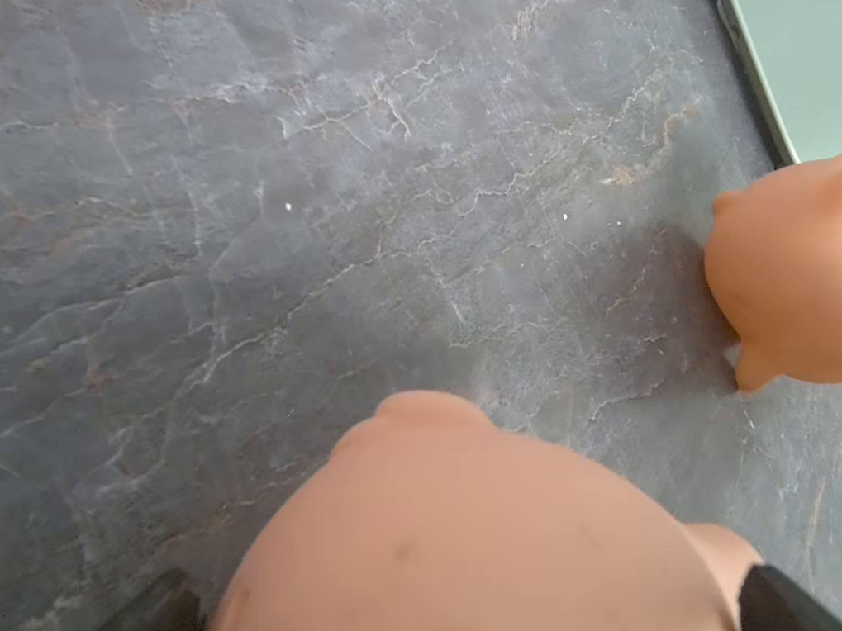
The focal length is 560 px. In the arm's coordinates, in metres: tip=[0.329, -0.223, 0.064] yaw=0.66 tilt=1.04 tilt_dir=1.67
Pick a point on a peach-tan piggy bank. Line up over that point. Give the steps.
Peach-tan piggy bank: at (825, 287)
Going straight down, the gripper lands at: (466, 580)
Offset right in the picture: about 0.237 m
Offset up in the picture: about 0.101 m
Picture right, in the arm's axes = (cos(yaw), sin(yaw)) = (cos(0.66), sin(0.66)) = (0.790, 0.613)
Picture up, in the arm's axes = (-sin(yaw), cos(yaw)) = (-0.613, 0.790)
Move = offset right * picture right + offset up * picture up = 0.237 * (0.790, 0.613) + 0.101 * (-0.613, 0.790) = (0.125, 0.225) m
New position = tip + move = (0.329, -0.223) + (0.125, 0.225) = (0.454, 0.002) m
Length of the move = sqrt(0.125^2 + 0.225^2) = 0.257 m
Already lined up (within 0.02 m)? 0.257 >= 0.02, so no
